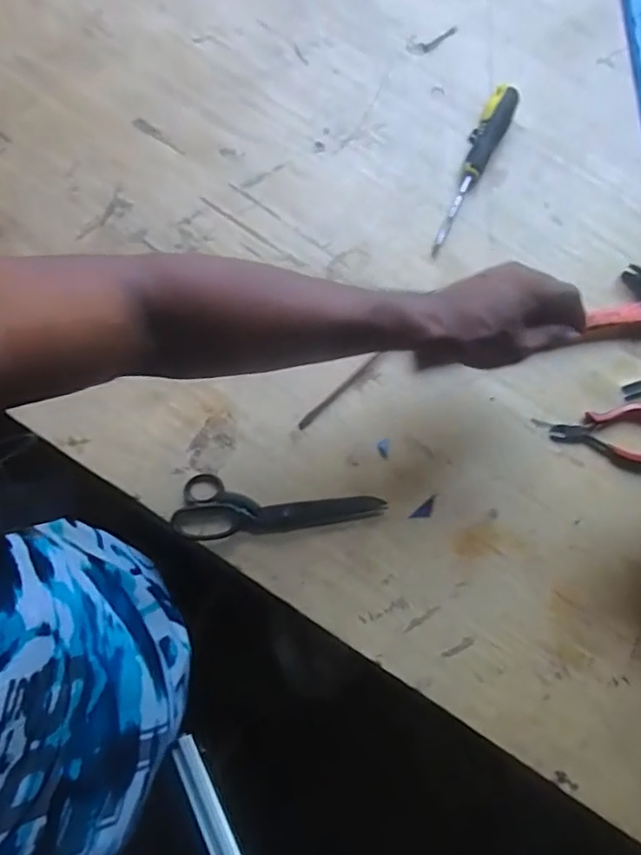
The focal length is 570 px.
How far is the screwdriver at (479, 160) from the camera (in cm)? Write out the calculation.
Edge pixels: (514, 86), (430, 256)
True size across the line of sight ~ 19.8 cm
Size in the image = sqrt((514 - 430)**2 + (256 - 86)**2) = 190 px
Depth = focal length * true size / size in the image = 570 * 19.8 / 190 = 59.4 cm
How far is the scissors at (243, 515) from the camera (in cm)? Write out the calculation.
Edge pixels: (176, 511), (385, 509)
True size across the line of sight ~ 19.5 cm
Size in the image = sqrt((385 - 176)**2 + (511 - 509)**2) = 209 px
Depth = focal length * true size / size in the image = 570 * 19.5 / 209 = 53.2 cm
